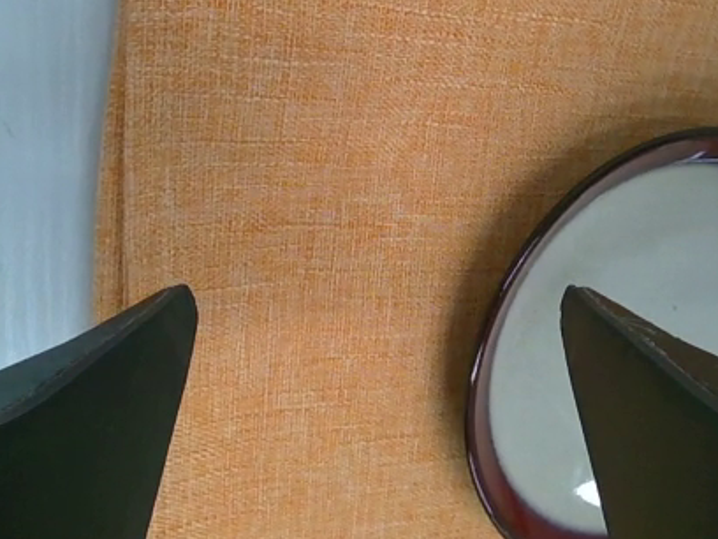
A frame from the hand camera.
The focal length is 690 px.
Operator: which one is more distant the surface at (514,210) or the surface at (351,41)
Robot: The surface at (514,210).
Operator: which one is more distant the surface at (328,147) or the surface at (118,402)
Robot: The surface at (328,147).
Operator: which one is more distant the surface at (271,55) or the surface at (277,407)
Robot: The surface at (277,407).
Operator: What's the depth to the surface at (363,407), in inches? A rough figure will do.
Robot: Approx. 10 in.
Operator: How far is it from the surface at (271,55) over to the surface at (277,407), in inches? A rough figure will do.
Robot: Approx. 5 in.
